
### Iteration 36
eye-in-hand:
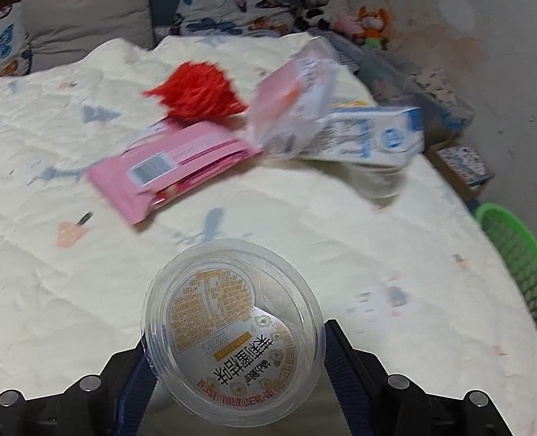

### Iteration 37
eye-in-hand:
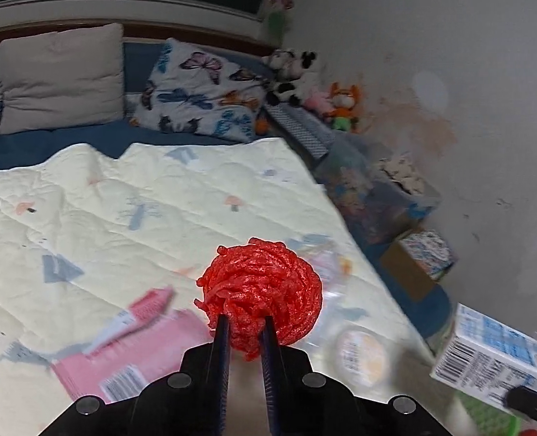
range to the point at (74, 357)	16.5 cm
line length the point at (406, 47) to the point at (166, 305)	138.3 cm
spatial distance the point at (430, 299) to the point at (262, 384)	92.4 cm
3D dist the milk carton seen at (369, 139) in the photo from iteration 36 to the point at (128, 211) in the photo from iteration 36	17.9 cm
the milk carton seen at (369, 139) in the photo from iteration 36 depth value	21.4 cm
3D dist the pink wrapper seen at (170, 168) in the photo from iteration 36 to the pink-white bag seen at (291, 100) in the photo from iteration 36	11.4 cm
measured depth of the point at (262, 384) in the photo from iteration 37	21.9 cm
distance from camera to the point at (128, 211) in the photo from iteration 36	17.8 cm
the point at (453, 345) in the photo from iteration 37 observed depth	14.0 cm
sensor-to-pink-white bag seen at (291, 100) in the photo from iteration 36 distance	23.5 cm
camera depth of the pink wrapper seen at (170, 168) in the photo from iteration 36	19.8 cm
